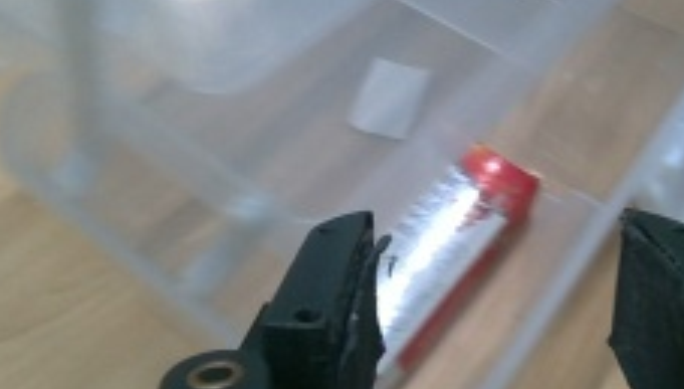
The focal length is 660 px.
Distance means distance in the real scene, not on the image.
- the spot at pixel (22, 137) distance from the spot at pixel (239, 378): 0.331 metres.
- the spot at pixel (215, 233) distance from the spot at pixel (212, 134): 0.062 metres.
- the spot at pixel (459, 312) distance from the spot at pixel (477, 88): 0.138 metres.
